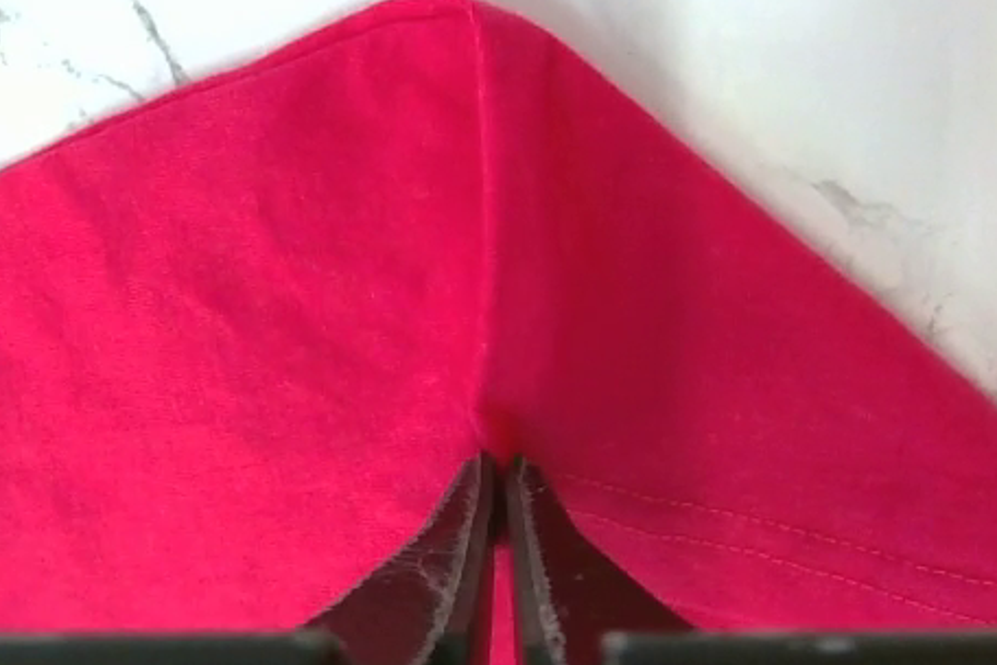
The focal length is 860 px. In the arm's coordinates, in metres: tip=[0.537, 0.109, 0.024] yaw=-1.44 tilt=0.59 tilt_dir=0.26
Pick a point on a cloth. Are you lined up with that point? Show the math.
Cloth: pixel (156, 381)
Spot straight below the gripper: (498, 482)
Offset right in the image: about -0.064 m
Offset up in the image: about 0.015 m
Image right, in the arm's axes = (cos(yaw), sin(yaw)) = (cos(-1.44), sin(-1.44)) = (0.130, -0.991)
Image up, in the arm's axes = (-sin(yaw), cos(yaw)) = (0.991, 0.130)
Move = offset right * image right + offset up * image up = -0.064 * (0.130, -0.991) + 0.015 * (0.991, 0.130) = (0.007, 0.065) m
Target = tip + move = (0.537, 0.109) + (0.007, 0.065) = (0.544, 0.174) m
Distance to move = sqrt(0.007^2 + 0.065^2) = 0.065 m
Lined up (within 0.02 m)? 0.065 >= 0.02, so no
